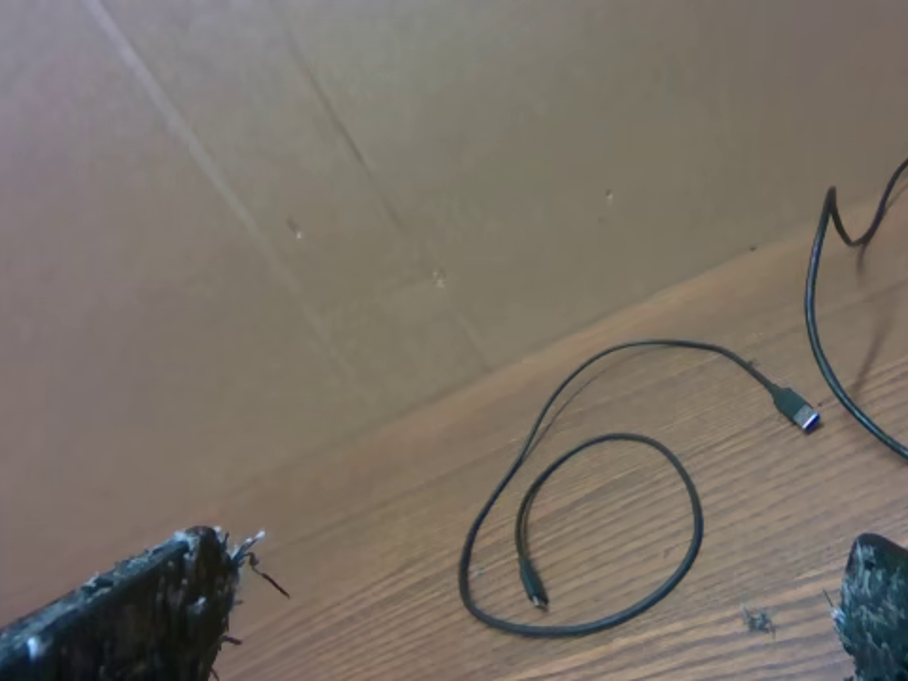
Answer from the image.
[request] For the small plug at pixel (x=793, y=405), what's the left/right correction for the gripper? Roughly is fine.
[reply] Looks like 15 cm right.
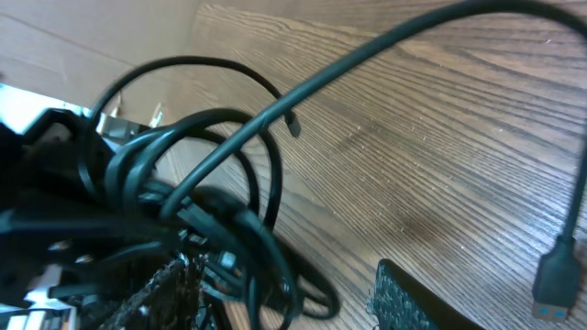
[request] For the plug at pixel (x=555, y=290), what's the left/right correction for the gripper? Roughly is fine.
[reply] Looks like 13 cm right.
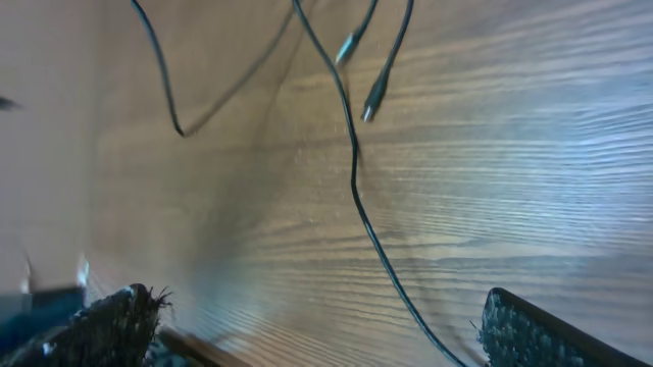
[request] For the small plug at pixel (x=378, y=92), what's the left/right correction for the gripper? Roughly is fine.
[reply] Looks like 5 cm right.
